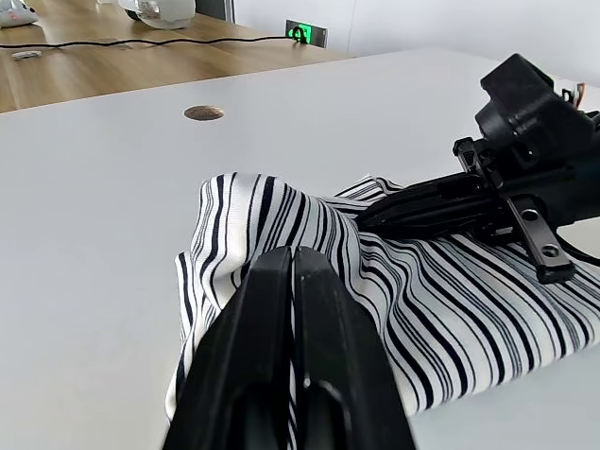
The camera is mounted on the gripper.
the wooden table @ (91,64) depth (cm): 49.5
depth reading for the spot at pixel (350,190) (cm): 25.5
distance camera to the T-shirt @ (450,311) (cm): 15.4
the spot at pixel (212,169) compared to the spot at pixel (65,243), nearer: spot at pixel (65,243)
